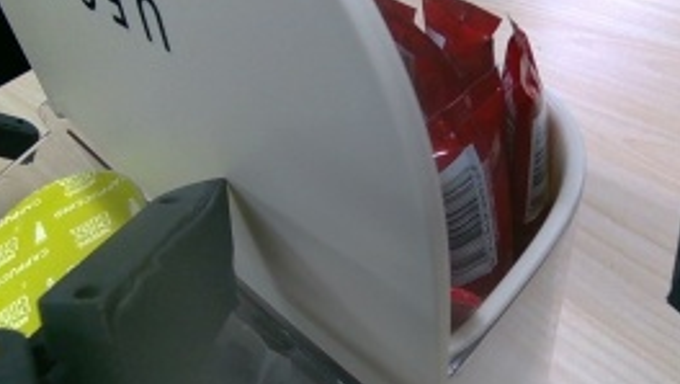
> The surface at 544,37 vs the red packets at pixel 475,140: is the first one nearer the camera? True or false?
False.
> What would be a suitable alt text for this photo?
Shiny red packets stand in a pale container on a light wood-look surface, with a yellow-green printed item to the left.
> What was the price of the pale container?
The photo can't tell us
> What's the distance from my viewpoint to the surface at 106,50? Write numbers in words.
Ninety-six millimetres.
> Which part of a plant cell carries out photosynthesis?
The chloroplast
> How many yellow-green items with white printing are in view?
Just one
